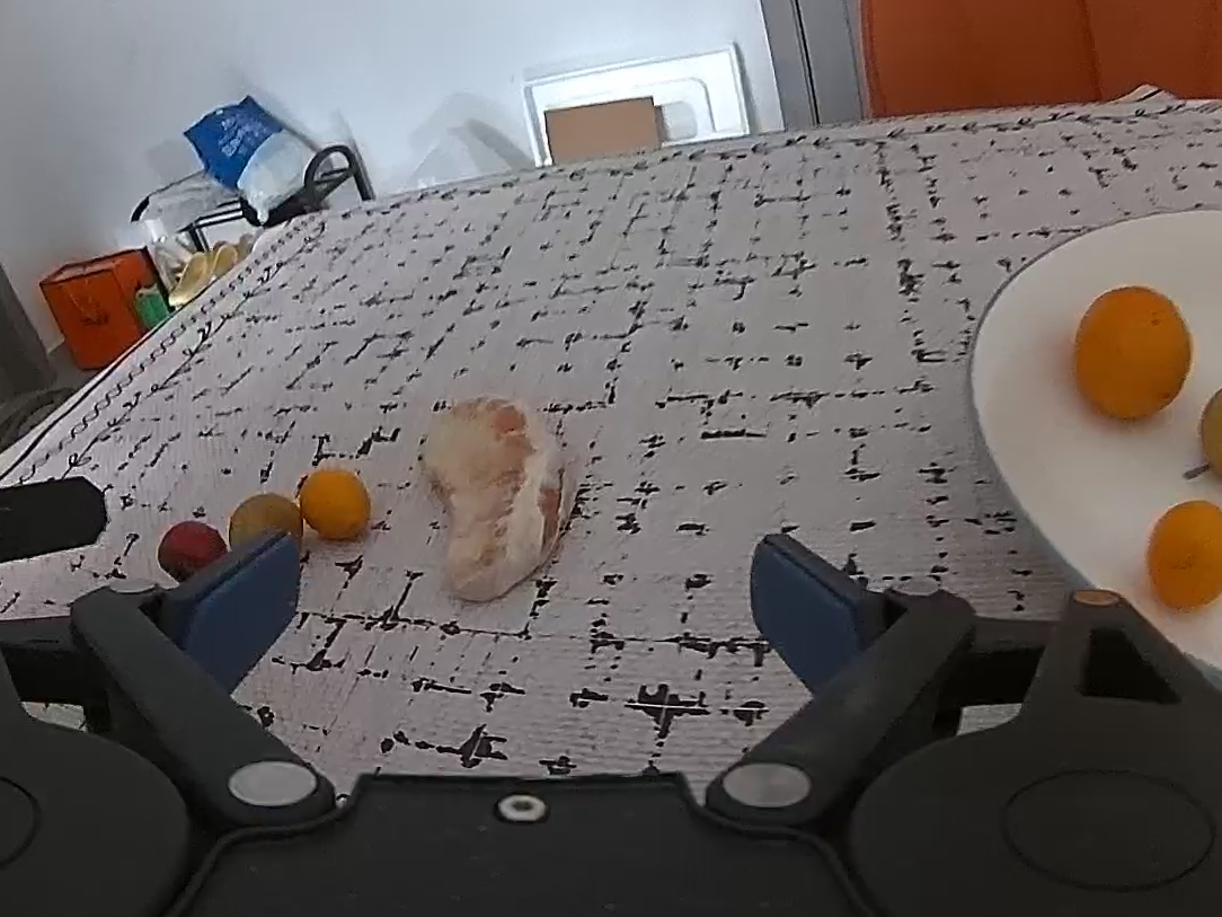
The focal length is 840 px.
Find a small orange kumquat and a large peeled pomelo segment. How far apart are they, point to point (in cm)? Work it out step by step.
Small orange kumquat: pixel (333, 502), depth ≈ 27.6 cm
Large peeled pomelo segment: pixel (499, 494), depth ≈ 25.5 cm
Offset in the image plane ≈ 5.7 cm
Depth offset = 27.6 - 25.5 = 2.1 cm
Distance = sqrt(offset in the image plane^2 + depth offset^2) = sqrt(5.7^2 + 2.1^2) = 6.1 cm
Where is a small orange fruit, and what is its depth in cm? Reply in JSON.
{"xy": [1193, 553], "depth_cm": 14.1}
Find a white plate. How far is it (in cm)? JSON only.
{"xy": [1029, 500], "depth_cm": 15.9}
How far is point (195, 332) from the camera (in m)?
0.493
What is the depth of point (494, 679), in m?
0.211
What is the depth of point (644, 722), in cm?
18.6
